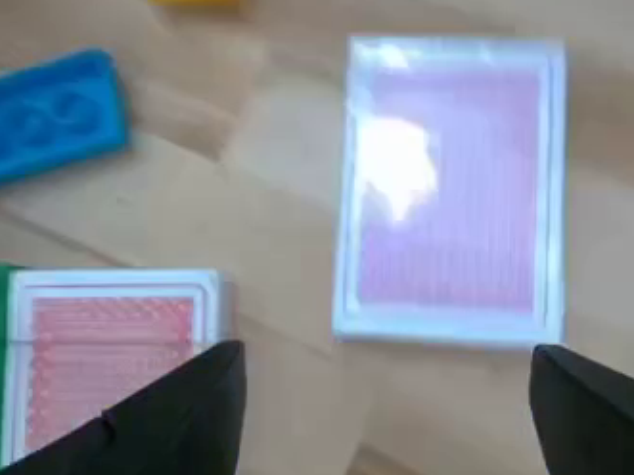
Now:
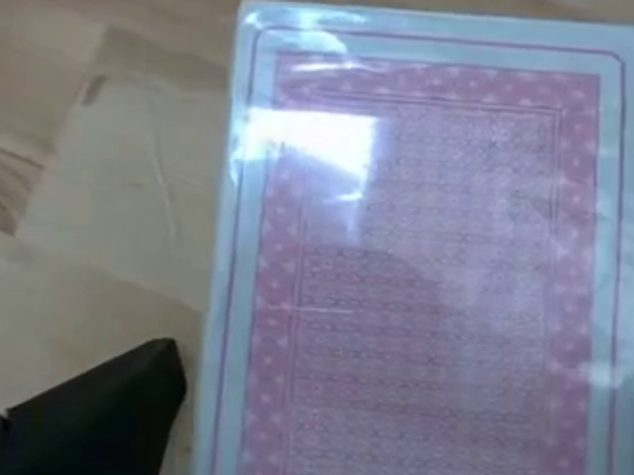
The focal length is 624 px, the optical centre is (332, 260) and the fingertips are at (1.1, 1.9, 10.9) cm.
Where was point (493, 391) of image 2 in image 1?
[487, 239]
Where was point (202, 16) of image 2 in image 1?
[325, 43]
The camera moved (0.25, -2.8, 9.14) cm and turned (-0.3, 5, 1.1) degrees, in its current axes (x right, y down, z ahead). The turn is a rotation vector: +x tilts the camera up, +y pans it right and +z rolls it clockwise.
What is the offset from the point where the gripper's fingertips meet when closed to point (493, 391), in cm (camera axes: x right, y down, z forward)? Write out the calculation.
Same point in image 1: (487, 239)
Lens distortion: small
With the camera's turn undone = (487, 239) rotated by (0.3, -5, -1.1) degrees = (430, 234)
Parallax in y = 234 - 391 = -157 px
Pixels from centre = 234 - 260 = -26 px
Depth = (focal length * move down - pixels from centre * move ahead) / parallax = (624 * (-2.8) - (-26) * 9.14) / (-157) = (-1747.2 - (-237.64)) / (-157) = -1509.56 / (-157) = 9.6 cm
Right of the camera = (x - centre x) * depth / focal length = (493 - 332) * 9.6 / 624 = 2.5 cm
Down from the camera = (y - centre y) * depth / focal length = (391 - 260) * 9.6 / 624 = 2.0 cm
From the fingertips = (right, down, depth) - fingertips = (2.5, 2.0, 9.6) - (1.1, 1.9, 10.9) = (1.4, 0.1, -1.3) cm
Would the fingertips close on that exact spot? yes
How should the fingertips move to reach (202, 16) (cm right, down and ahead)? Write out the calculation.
Same point in image 1: (325, 43)
Lens distortion: small
With the camera's turn undone = (325, 43) rotated by (0.3, -5, -1.1) degrees = (266, 39)
Parallax in x = 266 - 202 = 64 px
Pixels from centre = 266 - 332 = -66 px
Depth = (focal length * move right - pixels from centre * move ahead) / parallax = (624 * 0.25 - (-66) * 9.14) / 64 = (156 - (-603.24)) / 64 = 759.24 / 64 = 11.9 cm
Right of the camera = (x - centre x) * depth / focal length = (202 - 332) * 11.9 / 624 = -2.5 cm
Down from the camera = (y - centre y) * depth / focal length = (16 - 260) * 11.9 / 624 = -4.7 cm
From the fingertips = (right, down, depth) - fingertips = (-2.5, -4.7, 11.9) - (1.1, 1.9, 10.9) = (-3.6, -6.6, 1.0) cm
Would the fingertips close on that exact spot? no
